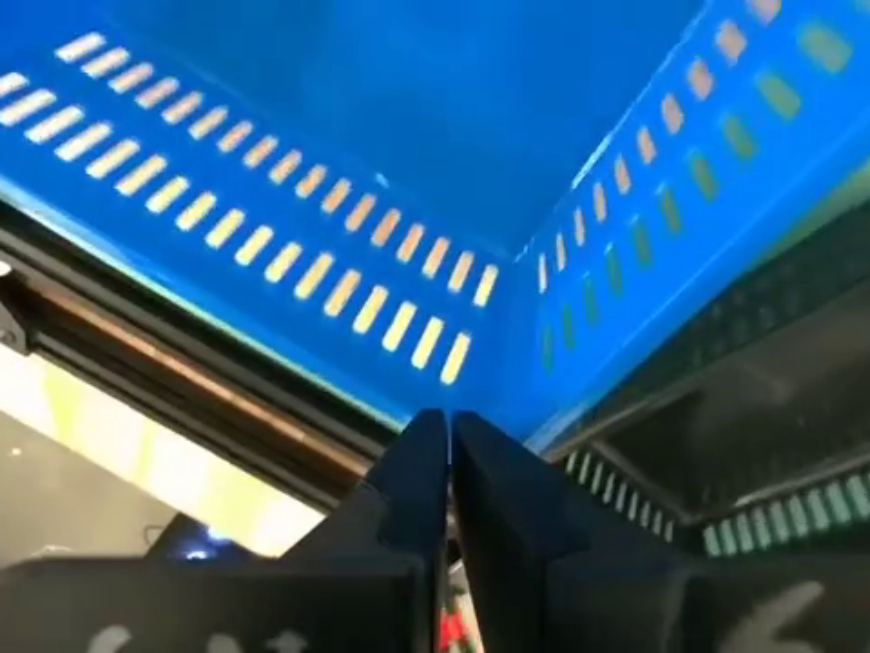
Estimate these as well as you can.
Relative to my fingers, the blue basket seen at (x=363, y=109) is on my left.
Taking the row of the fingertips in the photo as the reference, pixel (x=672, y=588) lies below it.
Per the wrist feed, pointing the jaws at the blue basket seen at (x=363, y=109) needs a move up.
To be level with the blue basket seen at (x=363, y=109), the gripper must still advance 10 centimetres.
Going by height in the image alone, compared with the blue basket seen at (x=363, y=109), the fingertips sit lower.
